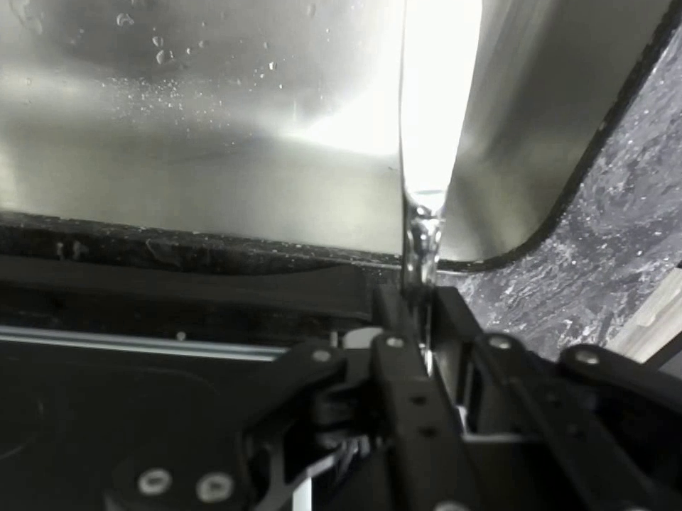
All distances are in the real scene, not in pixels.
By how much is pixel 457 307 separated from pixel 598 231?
0.593ft

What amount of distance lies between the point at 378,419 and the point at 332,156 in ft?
0.979

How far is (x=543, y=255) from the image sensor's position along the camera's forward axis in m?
0.306

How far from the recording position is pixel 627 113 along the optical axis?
0.806 ft

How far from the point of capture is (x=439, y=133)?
0.478 ft

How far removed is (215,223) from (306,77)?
0.416 feet

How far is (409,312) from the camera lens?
0.164 meters

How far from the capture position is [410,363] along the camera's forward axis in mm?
118

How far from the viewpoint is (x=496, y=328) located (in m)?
0.349

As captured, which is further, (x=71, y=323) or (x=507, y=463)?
(x=71, y=323)

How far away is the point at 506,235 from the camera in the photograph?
32.5cm

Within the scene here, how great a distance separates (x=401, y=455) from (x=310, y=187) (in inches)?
11.61

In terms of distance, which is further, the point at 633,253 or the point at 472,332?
the point at 633,253

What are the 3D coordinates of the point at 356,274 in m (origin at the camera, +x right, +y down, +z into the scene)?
(0.009, 0.011, 0.304)

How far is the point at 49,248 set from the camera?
0.288 meters

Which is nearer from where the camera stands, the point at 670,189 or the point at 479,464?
the point at 479,464

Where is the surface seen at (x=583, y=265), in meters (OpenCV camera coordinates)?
(0.143, 0.006, 0.312)
